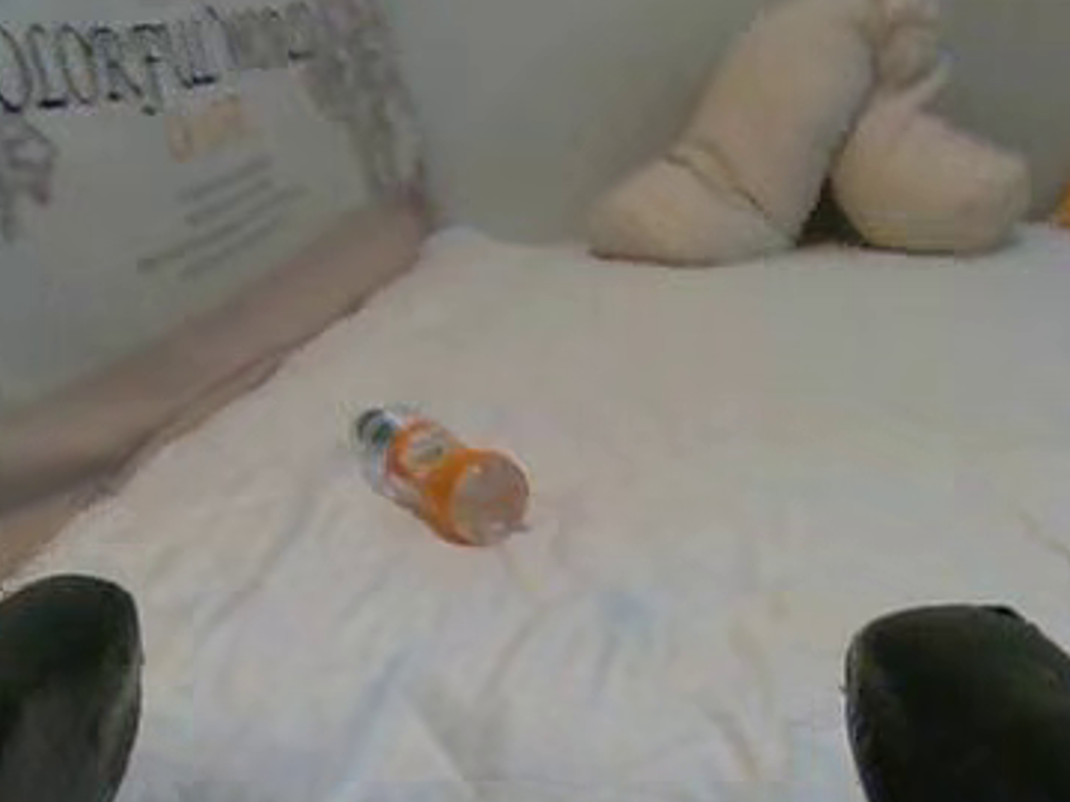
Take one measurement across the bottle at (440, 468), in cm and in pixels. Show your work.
Actual size ≈ 5.2 cm
Edge pixels: (418, 513), (455, 438)
Apparent size = sqrt((455 - 418)^2 + (513 - 438)^2) = 84 px
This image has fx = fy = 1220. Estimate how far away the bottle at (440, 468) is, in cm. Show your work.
Depth = focal length * actual size / apparent size = 1220 * 5.2 / 84 = 75.5 cm
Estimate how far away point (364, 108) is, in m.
1.47
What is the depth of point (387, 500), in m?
0.80
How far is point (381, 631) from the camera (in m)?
0.65
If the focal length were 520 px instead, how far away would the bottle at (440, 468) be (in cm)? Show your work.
Depth = focal length * actual size / apparent size = 520 * 5.2 / 84 = 32.2 cm
